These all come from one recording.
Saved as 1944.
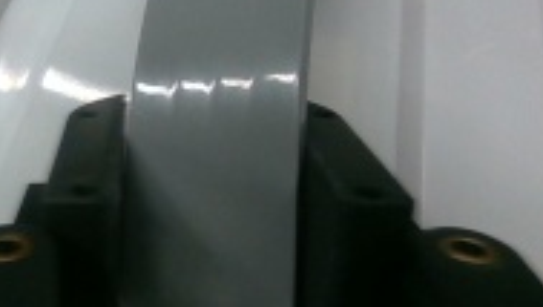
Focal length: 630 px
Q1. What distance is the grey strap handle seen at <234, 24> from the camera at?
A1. 9.0 cm

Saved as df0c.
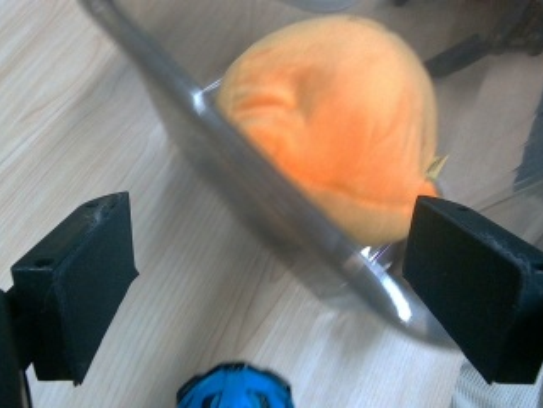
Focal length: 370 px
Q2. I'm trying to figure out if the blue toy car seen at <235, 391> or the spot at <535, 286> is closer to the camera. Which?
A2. The spot at <535, 286>

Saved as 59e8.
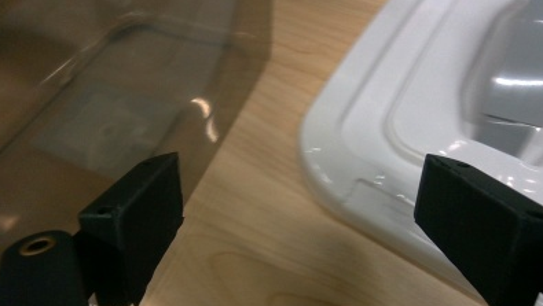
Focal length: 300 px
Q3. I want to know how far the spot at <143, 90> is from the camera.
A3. 18.0 cm

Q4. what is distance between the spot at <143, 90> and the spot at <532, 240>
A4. 18.6 cm

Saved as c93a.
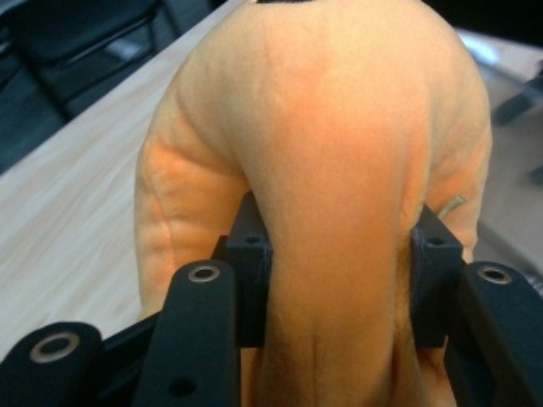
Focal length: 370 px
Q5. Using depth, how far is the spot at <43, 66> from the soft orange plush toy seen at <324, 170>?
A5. 114.4 cm

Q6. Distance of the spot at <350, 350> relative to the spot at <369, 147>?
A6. 4.2 cm

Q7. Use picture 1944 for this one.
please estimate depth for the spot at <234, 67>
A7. 8.7 cm

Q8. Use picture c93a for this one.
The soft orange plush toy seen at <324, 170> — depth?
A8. 7.6 cm

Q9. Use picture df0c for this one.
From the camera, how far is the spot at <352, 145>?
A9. 19.4 cm

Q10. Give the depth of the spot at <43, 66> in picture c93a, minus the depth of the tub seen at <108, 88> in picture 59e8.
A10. 80.2 cm

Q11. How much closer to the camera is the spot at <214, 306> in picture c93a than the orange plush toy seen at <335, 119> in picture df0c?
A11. 13.1 cm

